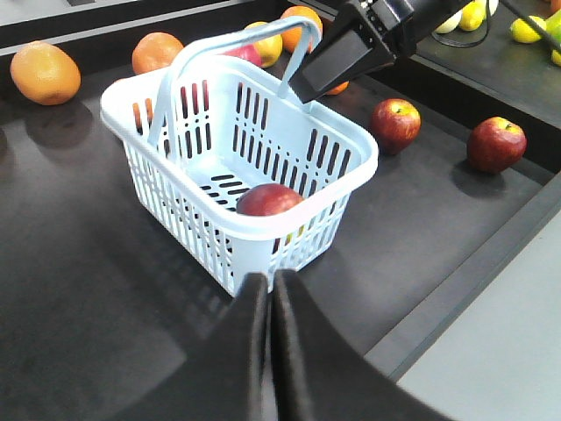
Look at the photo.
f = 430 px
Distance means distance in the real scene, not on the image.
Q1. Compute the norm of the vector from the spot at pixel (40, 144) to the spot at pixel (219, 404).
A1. Approximately 0.661m

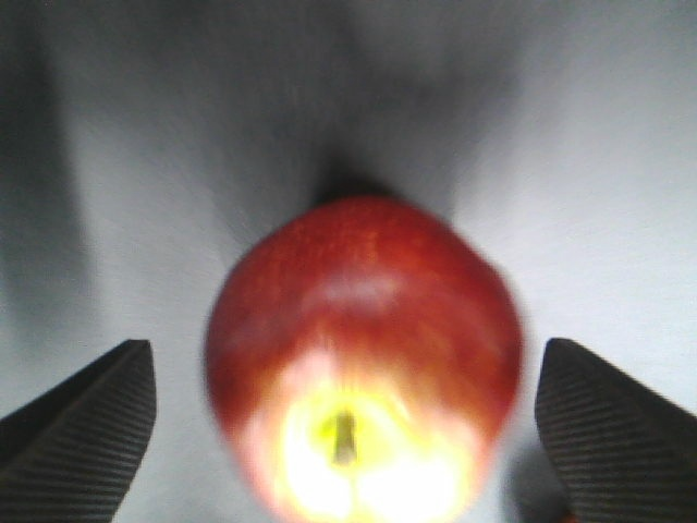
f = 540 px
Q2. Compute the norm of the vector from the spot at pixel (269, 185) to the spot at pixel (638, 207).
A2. Approximately 0.116m

